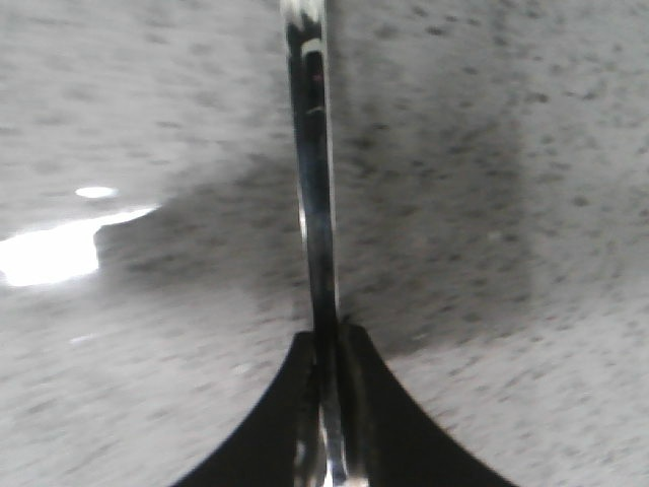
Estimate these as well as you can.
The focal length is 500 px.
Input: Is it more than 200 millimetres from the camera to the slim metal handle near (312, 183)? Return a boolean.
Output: false
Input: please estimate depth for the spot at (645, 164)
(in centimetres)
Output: Close to 11.9 centimetres.
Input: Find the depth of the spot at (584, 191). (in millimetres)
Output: 120 millimetres, roughly.
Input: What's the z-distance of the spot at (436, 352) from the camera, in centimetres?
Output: It's about 13.2 centimetres away.
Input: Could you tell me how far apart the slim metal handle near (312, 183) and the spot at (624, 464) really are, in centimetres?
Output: Somewhere around 12.8 centimetres.
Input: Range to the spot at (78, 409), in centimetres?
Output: About 13.0 centimetres.
